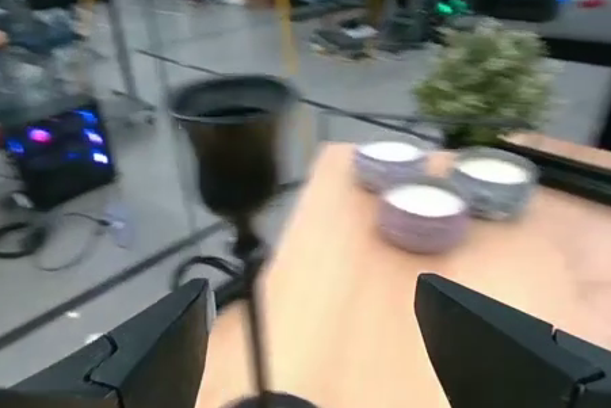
Does aligning the hand with the holder at (235, 144) involve moving right?
[1] No
[2] Yes
1
Need the vertical delta between the gripper's pointing axis and the holder at (235, 144) in tool coordinates.
[1] 3.6 centimetres down
[2] 3.6 centimetres up
2
